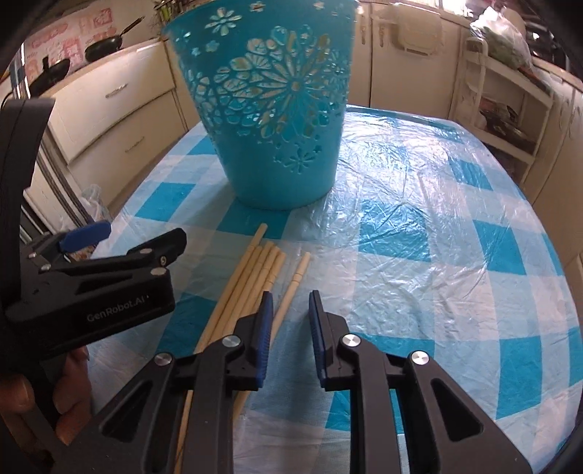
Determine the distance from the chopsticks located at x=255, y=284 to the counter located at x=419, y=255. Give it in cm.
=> Best guess: 11.4 centimetres.
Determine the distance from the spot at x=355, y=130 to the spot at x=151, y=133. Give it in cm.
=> Best guess: 120.9 centimetres.
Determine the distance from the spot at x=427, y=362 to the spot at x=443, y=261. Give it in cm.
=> Best guess: 10.1 centimetres.
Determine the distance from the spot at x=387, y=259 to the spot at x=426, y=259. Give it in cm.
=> Best guess: 3.0 centimetres.
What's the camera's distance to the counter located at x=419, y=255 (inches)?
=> About 5.5 inches.
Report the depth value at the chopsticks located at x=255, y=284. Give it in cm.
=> I'd estimate 13.5 centimetres.
